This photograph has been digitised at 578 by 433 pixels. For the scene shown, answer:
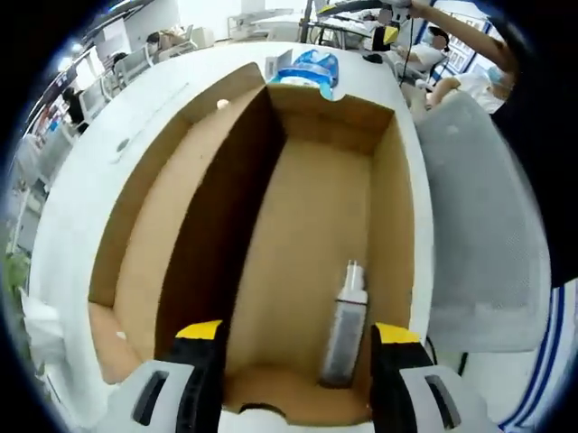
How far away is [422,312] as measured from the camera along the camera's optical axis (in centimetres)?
18.5

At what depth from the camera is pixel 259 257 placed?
19.3 cm

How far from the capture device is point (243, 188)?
0.191 meters

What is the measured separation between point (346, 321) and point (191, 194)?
0.518ft

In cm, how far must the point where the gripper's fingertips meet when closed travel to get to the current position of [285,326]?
6.1

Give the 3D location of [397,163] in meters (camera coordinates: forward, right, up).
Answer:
(0.157, 0.095, 0.070)

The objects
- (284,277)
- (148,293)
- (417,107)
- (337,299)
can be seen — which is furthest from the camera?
(417,107)

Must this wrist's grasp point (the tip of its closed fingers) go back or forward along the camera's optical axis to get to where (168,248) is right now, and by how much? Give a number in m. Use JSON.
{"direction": "back", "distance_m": 0.021}

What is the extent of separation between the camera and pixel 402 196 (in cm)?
14.2

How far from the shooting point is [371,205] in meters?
0.216

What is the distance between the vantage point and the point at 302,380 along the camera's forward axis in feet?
0.467

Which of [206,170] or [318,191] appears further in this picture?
[318,191]

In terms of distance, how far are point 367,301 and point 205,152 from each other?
199 mm

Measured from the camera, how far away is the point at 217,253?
0.520 feet

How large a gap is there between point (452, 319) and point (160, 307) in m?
0.315

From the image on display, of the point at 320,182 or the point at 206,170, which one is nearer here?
the point at 206,170

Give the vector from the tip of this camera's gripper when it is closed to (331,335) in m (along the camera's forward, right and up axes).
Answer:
(0.025, 0.031, -0.036)

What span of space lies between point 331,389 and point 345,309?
3.03 inches

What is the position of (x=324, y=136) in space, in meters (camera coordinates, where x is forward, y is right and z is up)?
(0.232, 0.035, 0.136)

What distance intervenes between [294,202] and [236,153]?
8.7 centimetres

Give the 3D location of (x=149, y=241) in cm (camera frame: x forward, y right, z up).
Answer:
(12.8, -13.0, -0.4)

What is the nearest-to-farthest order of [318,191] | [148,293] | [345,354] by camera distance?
[148,293] < [345,354] < [318,191]

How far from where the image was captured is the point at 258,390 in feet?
0.355

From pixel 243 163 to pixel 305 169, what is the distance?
8.5 centimetres

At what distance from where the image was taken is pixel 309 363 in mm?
160

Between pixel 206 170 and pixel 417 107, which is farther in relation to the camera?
pixel 417 107

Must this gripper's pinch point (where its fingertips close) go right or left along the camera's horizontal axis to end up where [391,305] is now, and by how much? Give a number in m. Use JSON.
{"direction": "right", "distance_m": 0.071}
